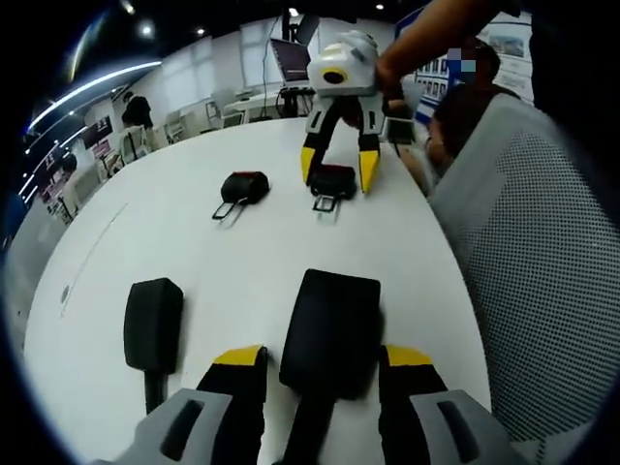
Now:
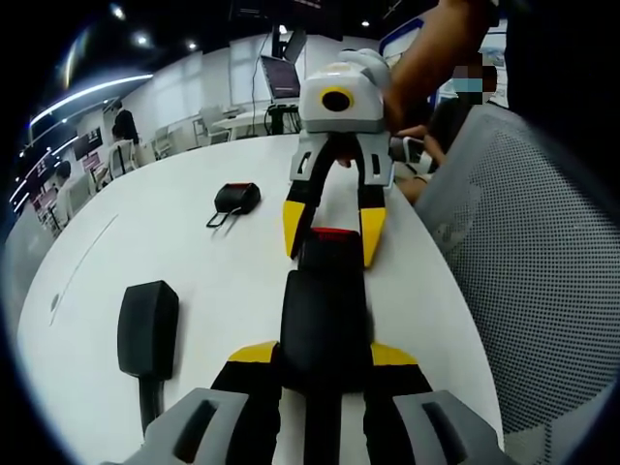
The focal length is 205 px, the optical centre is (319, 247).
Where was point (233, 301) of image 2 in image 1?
[236, 297]
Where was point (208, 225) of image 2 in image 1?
[214, 216]
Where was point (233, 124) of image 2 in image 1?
[247, 106]
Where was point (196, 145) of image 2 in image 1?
[209, 128]
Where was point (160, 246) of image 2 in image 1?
[167, 238]
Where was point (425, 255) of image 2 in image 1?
[434, 255]
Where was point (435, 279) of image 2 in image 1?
[442, 282]
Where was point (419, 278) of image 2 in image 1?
[426, 280]
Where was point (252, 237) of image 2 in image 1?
[257, 230]
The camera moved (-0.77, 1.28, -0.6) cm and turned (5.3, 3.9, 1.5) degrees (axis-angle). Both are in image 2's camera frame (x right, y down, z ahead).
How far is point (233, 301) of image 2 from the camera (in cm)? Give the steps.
In image 1: (236, 297)
Lens distortion: too large to triangulate
Estimated depth: about 14.7 cm
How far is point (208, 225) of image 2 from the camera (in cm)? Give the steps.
In image 1: (214, 216)
Lens distortion: too large to triangulate
Estimated depth: about 20.4 cm
